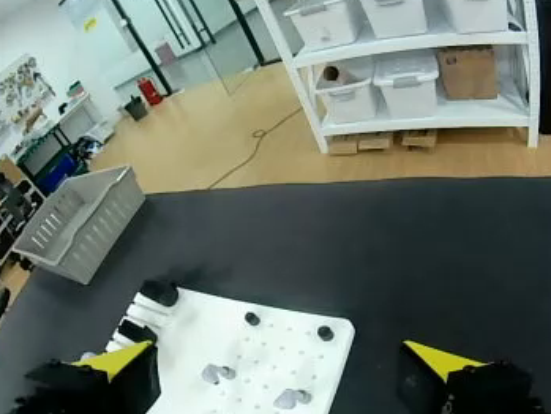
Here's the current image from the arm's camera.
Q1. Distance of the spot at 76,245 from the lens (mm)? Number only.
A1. 490

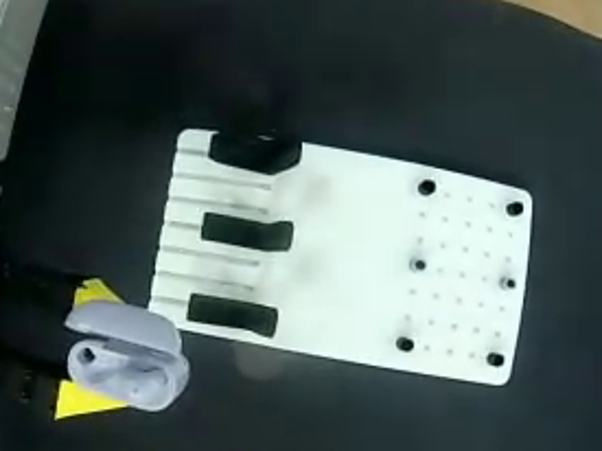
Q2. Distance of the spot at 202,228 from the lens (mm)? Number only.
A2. 324

